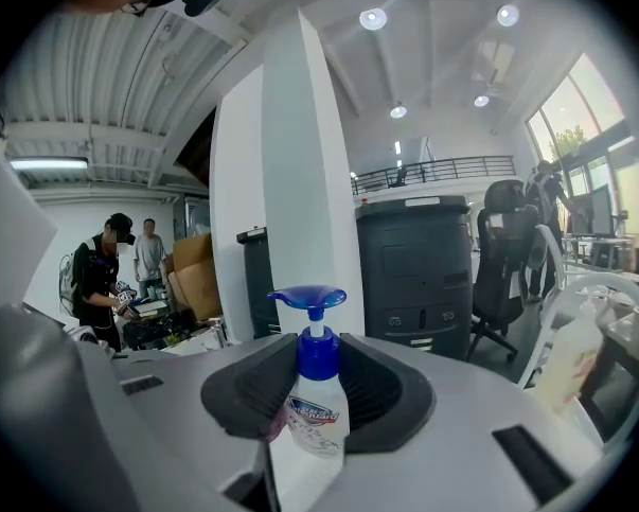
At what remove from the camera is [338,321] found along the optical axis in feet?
1.266

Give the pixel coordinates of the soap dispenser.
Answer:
(315, 418)

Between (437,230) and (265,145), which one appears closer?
(265,145)

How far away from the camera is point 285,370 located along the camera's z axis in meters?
0.091

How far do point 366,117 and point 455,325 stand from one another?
18.864 ft

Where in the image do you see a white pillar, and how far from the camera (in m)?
(302, 196), 0.392 m

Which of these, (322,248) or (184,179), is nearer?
(322,248)

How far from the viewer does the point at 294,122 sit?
0.378m

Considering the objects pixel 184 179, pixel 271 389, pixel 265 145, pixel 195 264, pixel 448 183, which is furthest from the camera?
pixel 448 183

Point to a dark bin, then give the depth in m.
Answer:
(424, 266), 0.558 m

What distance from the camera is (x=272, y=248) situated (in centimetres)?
45.8

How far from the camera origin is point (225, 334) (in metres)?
0.586

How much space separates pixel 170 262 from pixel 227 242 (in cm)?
59.6

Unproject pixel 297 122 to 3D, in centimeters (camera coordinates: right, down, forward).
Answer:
(-6.2, -37.7, 37.3)

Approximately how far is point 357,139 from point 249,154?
4815 mm

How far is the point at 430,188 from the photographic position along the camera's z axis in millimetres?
4010

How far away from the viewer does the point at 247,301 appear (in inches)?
45.88

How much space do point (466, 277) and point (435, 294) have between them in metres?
0.165

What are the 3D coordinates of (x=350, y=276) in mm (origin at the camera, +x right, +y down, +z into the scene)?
(90, 59, 465)

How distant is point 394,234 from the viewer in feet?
1.908
